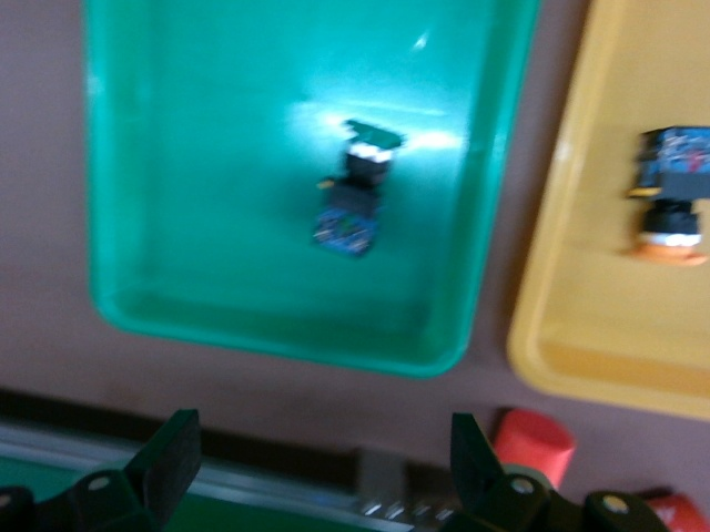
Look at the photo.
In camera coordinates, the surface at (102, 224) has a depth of 28 cm.
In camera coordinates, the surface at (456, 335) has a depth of 28 cm.
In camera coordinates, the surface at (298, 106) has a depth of 27 cm.
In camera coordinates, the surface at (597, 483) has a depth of 32 cm.
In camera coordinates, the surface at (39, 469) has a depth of 27 cm.
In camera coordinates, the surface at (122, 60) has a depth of 27 cm.
